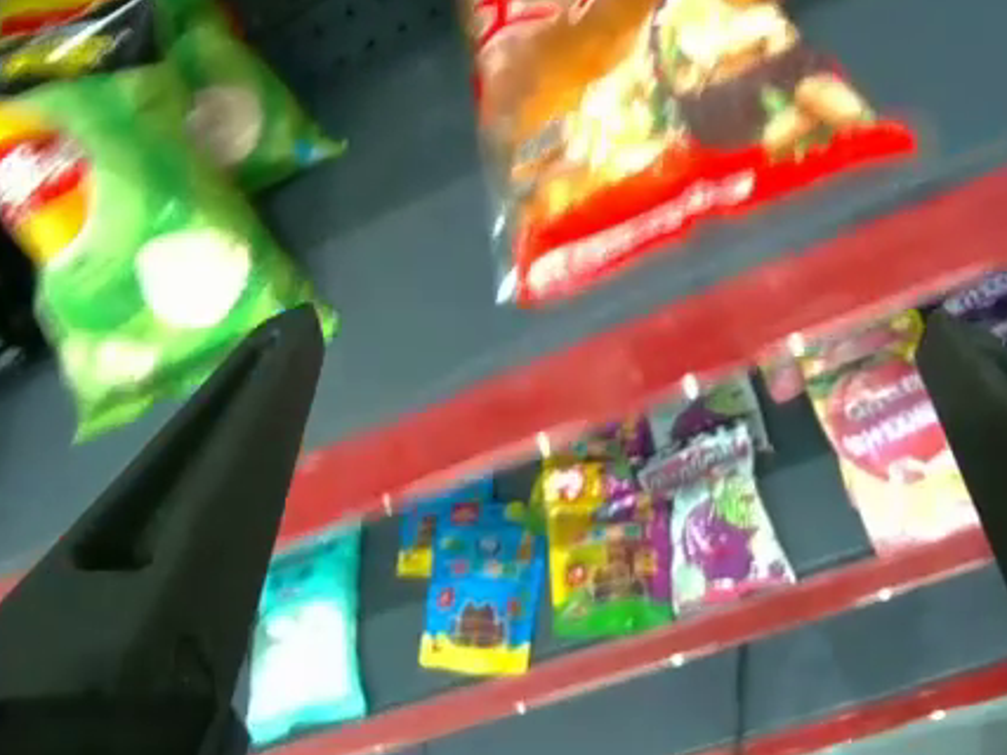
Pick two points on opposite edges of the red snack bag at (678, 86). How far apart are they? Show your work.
Physical size: about 15.1 cm
Edge pixels: (478, 120), (831, 61)
Size in the image = sqrt((831 - 478)^2 + (120 - 61)^2) = 358 px
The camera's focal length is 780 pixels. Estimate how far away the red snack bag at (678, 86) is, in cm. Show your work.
Distance = focal length * physical size / size in the image = 780 * 15.1 / 358 = 32.9 cm
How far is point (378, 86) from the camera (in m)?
0.496
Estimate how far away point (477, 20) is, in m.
0.346
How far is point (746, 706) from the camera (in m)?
0.969
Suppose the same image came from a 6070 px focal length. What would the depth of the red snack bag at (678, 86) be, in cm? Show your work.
Distance = focal length * physical size / size in the image = 6070 * 15.1 / 358 = 256.0 cm
